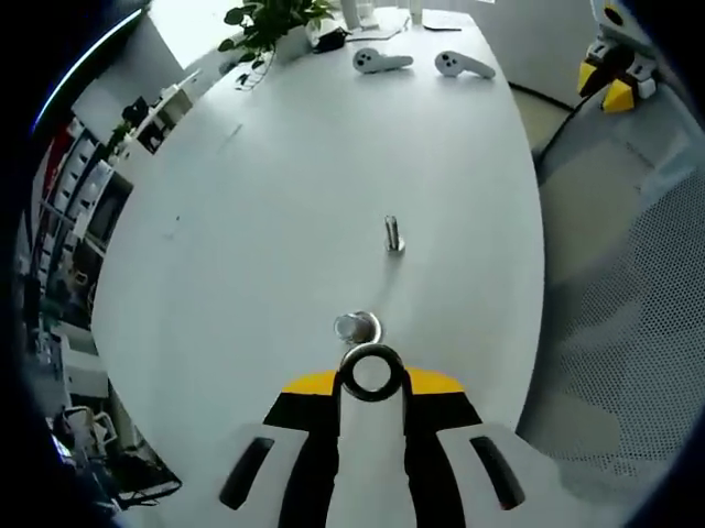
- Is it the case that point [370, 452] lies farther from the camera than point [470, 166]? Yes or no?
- no
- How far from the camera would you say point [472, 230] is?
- 23.6 cm
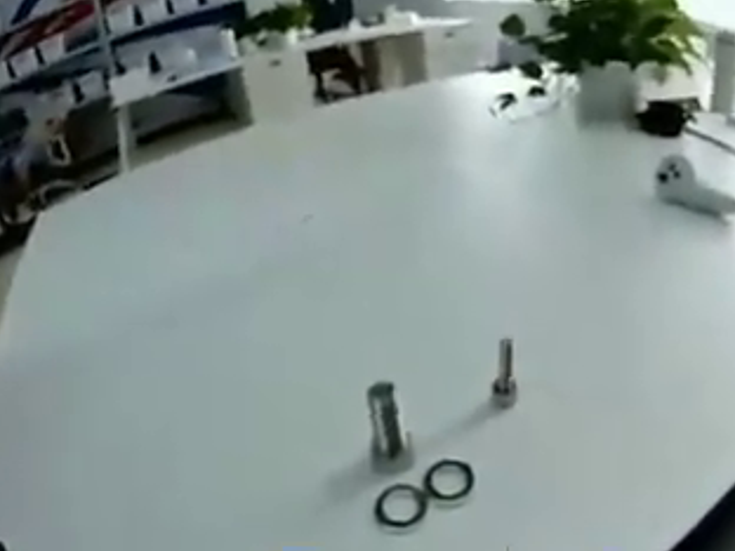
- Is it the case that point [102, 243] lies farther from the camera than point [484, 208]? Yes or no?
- yes
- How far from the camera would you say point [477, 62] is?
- 348.8 cm
